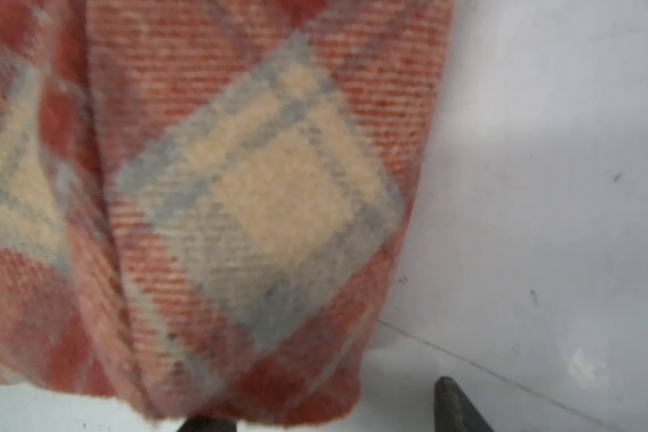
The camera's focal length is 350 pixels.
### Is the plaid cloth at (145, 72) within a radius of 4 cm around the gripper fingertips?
no

